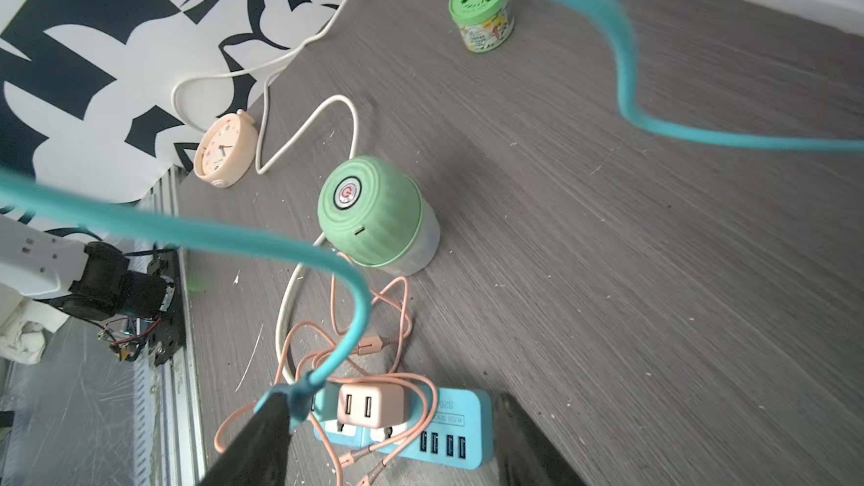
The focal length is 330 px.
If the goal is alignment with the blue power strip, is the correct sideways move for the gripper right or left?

right

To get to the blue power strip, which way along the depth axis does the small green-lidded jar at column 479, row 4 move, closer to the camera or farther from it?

closer

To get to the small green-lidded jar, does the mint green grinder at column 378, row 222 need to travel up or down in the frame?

up

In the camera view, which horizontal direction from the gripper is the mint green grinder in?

left

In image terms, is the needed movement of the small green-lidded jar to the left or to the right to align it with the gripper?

left

